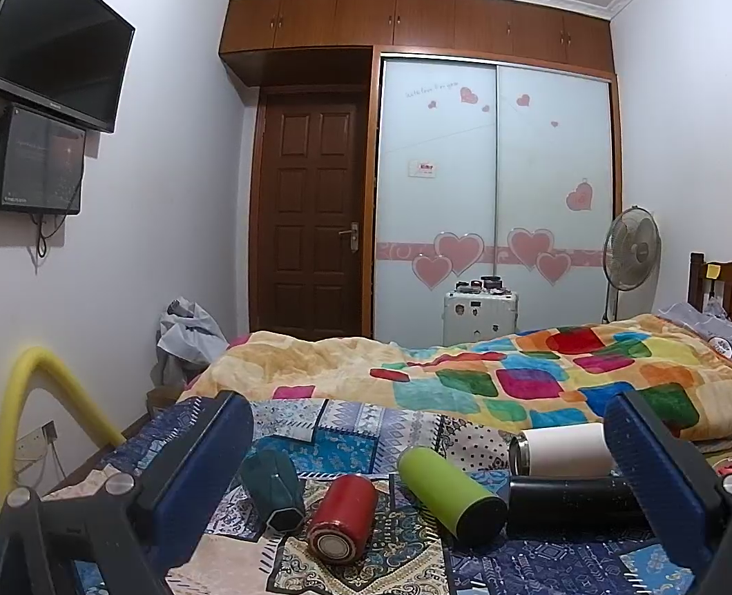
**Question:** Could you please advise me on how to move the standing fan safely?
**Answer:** Switch it off and hold its pole.

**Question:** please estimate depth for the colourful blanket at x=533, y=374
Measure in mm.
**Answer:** 1042 mm

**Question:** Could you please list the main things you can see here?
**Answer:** There are five bottle- or cup-like containers on a patchwork cover, a colourful blanket, a wardrobe with heart designs, a white suitcase and wall-mounted screens.

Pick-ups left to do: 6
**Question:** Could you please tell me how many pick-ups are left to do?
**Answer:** 6 pick-ups are left.

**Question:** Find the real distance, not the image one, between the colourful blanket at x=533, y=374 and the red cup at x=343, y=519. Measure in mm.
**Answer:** 801 mm

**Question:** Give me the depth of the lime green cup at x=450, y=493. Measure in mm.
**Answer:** 428 mm

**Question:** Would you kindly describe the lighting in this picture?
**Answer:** Fairly even indoor light, slightly dim.

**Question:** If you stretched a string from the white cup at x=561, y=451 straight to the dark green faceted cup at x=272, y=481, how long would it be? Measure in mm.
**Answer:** 359 mm

